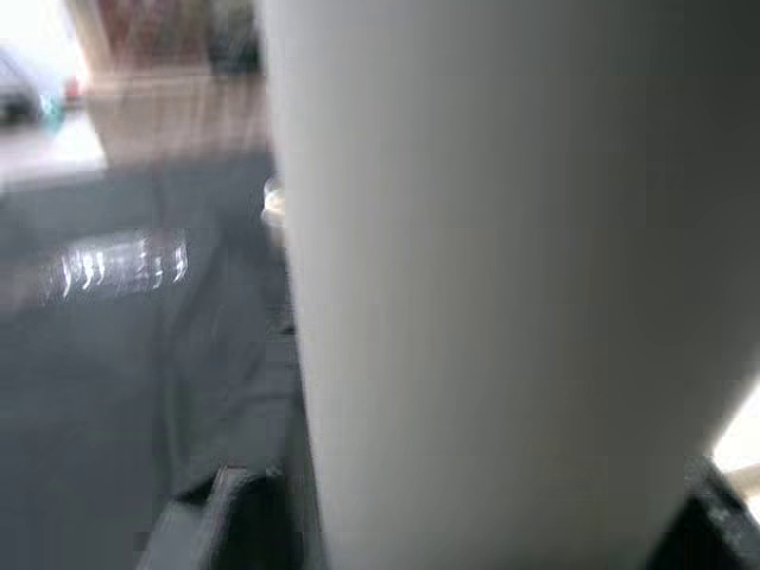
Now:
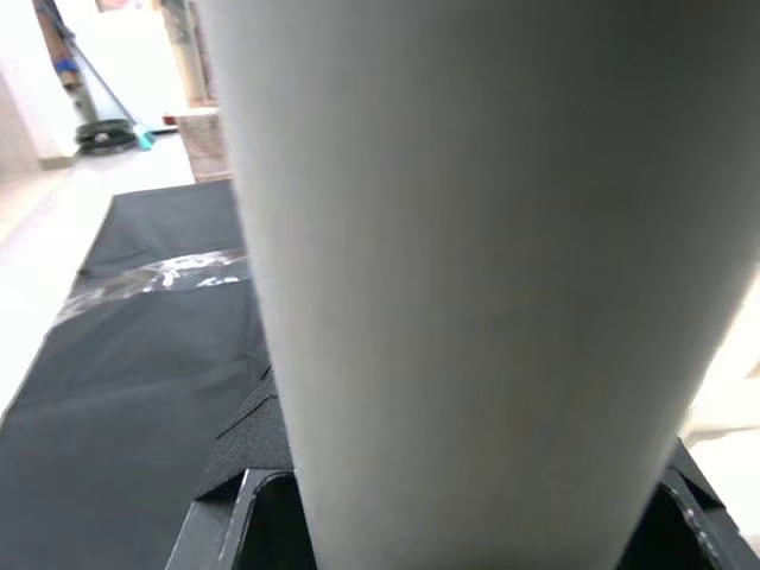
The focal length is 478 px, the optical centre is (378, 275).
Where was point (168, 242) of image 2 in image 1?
[68, 241]
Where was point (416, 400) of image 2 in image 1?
out of view
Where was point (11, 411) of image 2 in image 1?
out of view
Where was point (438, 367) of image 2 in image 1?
out of view
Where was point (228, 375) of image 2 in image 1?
[140, 395]
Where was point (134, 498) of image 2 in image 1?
out of view
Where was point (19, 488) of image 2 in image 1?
out of view
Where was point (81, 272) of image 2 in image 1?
out of view
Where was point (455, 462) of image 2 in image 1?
out of view
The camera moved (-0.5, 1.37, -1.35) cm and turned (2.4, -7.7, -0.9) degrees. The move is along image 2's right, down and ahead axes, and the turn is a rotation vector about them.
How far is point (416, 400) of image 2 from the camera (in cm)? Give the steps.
In image 1: out of view, so can't triangulate
Depth ≈ 4.9 cm
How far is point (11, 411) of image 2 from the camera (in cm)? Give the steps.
In image 1: out of view, so can't triangulate
Depth ≈ 25.6 cm
